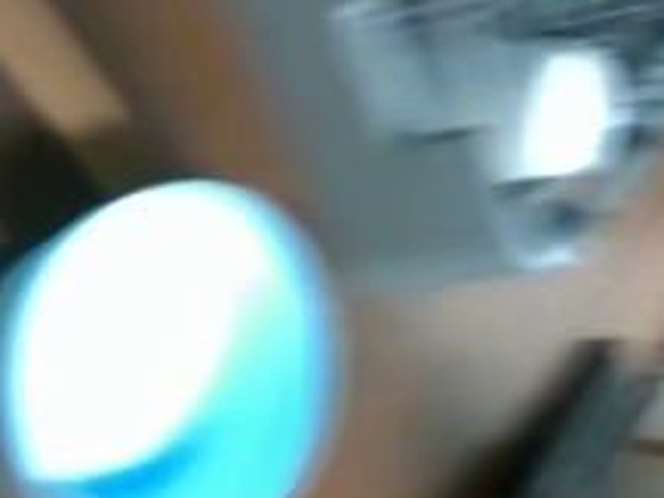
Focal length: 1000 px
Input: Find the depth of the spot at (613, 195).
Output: ~45.4 centimeters
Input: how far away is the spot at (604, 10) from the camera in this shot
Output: ~57.0 centimeters
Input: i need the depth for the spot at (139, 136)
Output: ~36.8 centimeters
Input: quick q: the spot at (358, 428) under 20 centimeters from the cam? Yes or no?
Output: No
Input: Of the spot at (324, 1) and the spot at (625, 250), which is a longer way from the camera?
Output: The spot at (625, 250)
